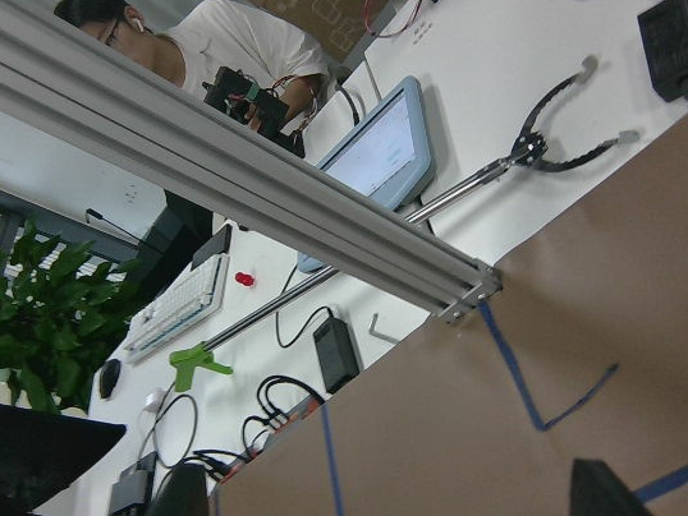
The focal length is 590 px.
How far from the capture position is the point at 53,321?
2.666 metres

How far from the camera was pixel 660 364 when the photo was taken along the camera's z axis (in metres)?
0.413

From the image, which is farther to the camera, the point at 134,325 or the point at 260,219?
the point at 134,325

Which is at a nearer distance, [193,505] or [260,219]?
[193,505]

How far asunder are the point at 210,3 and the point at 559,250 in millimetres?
1225

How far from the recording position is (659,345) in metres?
0.418

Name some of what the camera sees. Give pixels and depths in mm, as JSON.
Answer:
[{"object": "operator", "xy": [225, 49], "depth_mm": 1422}]

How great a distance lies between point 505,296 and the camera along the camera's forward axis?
537 millimetres

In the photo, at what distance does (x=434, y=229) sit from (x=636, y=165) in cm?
31.4

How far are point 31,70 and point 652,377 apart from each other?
445 millimetres

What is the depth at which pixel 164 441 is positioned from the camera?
115.2 cm

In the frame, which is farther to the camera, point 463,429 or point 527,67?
point 527,67

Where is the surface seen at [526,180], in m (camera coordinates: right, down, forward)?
(0.209, -0.089, 0.679)

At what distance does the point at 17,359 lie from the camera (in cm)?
257.3

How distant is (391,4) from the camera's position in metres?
1.104

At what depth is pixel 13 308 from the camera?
2619 mm

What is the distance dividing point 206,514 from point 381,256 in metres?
0.357

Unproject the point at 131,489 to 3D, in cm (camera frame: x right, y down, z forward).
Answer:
(-40.8, 44.5, 113.4)
